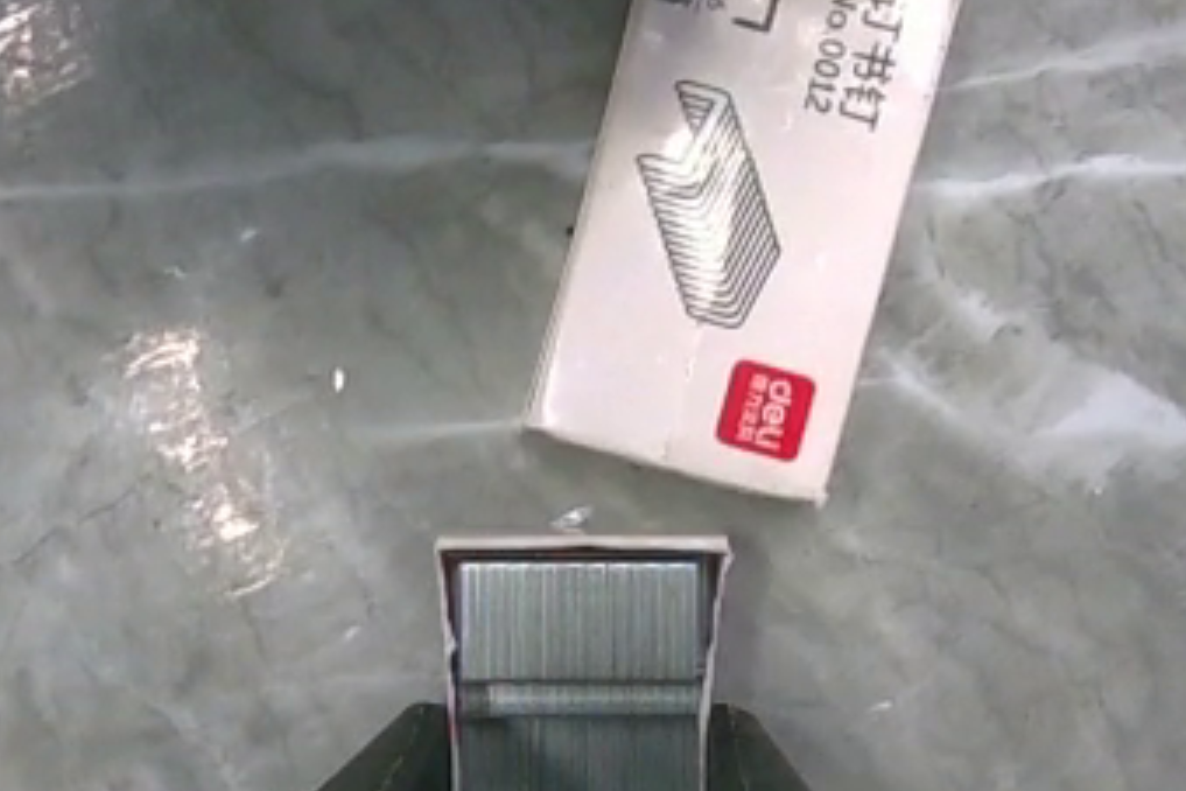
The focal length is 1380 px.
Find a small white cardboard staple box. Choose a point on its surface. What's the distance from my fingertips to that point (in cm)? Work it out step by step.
Where the fingertips would meet: at (578, 741), depth ≈ 14.9 cm
Small white cardboard staple box: at (767, 103), depth ≈ 13.3 cm
Ahead = object depth - fingertip depth = 13.3 - 14.9 = -1.6 cm
Right of the fingertips ≈ 1.9 cm
Down from the fingertips ≈ -6.3 cm
Straight-line distance = √(ahead² + right² + down²) = √((-1.6)² + 1.9² + (-6.3)²) = 6.8 cm
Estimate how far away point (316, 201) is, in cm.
14.9
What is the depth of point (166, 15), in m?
0.148
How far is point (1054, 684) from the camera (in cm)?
15.2
